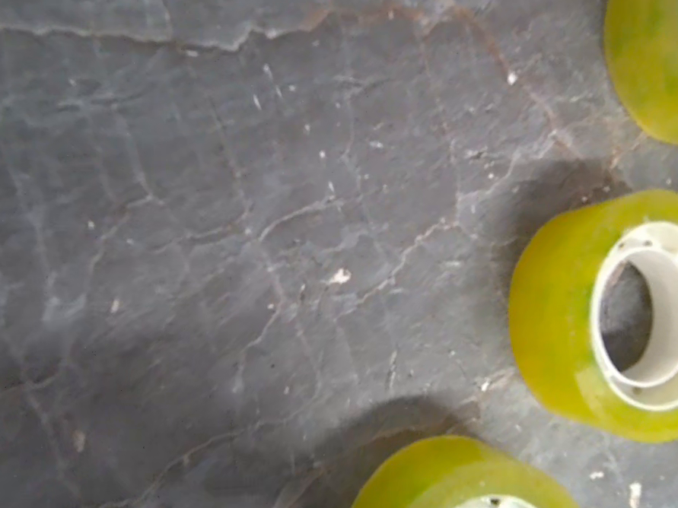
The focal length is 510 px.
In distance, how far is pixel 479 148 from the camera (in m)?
0.113

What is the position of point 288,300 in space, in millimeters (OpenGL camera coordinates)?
(-10, -9, -98)

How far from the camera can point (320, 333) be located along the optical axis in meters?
0.100

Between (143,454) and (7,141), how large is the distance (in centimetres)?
5.5

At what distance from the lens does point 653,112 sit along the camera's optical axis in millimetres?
121

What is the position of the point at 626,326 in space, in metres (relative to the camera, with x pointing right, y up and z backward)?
(0.069, -0.017, -0.121)

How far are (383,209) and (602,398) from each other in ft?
0.182

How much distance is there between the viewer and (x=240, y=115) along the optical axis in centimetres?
9.9

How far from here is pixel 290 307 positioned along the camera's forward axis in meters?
0.098

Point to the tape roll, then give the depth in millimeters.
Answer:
(405,493), 89 millimeters

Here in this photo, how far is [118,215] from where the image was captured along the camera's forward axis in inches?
3.59

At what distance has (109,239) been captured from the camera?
9.0 cm

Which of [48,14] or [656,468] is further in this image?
[656,468]

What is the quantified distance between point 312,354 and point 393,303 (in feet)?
0.064

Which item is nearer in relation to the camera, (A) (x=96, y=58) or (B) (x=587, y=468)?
(A) (x=96, y=58)

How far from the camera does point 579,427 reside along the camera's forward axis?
0.378ft

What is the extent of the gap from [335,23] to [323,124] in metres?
0.019
